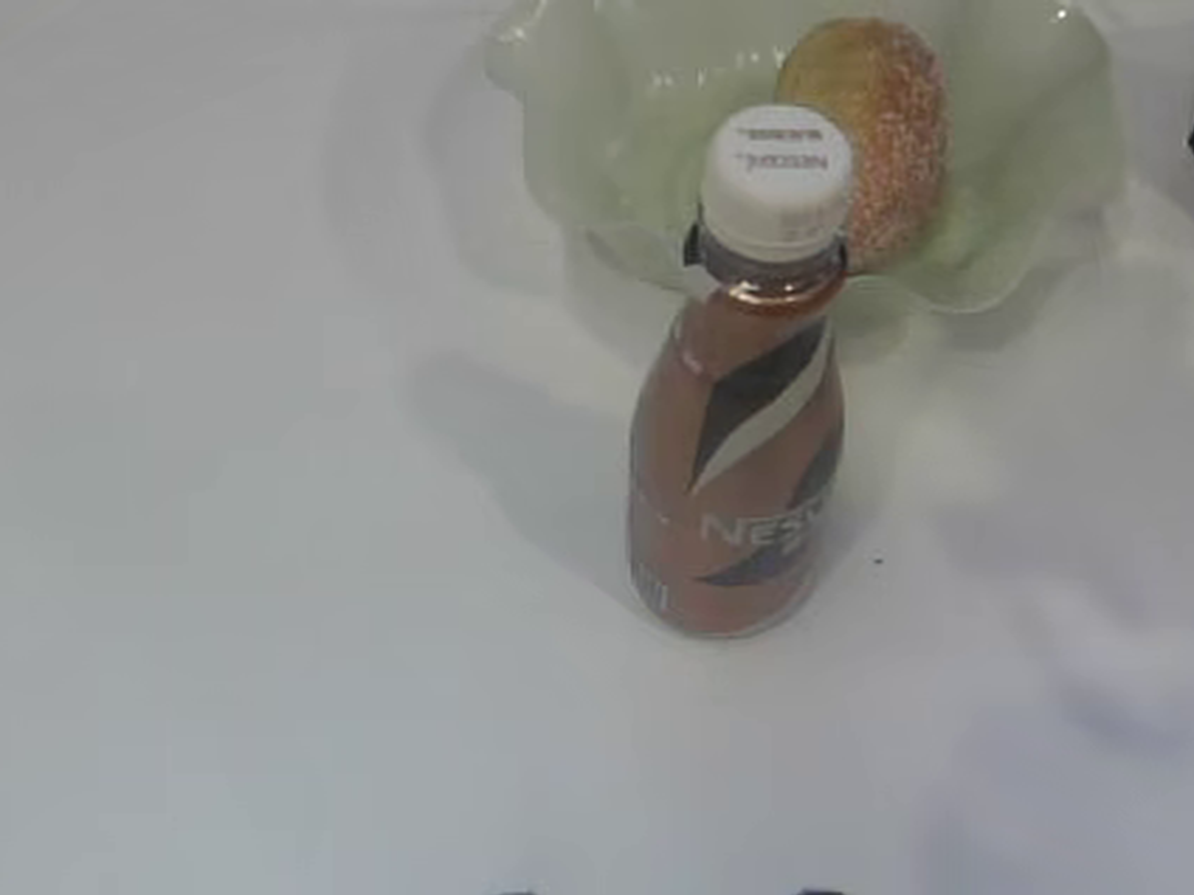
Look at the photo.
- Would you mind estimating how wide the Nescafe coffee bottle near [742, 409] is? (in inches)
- ~1.8 in.
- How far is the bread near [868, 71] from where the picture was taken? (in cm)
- ~46.8 cm.
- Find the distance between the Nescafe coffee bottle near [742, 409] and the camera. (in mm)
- ~339 mm.
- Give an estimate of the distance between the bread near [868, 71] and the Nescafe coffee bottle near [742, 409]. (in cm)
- ~19.3 cm.
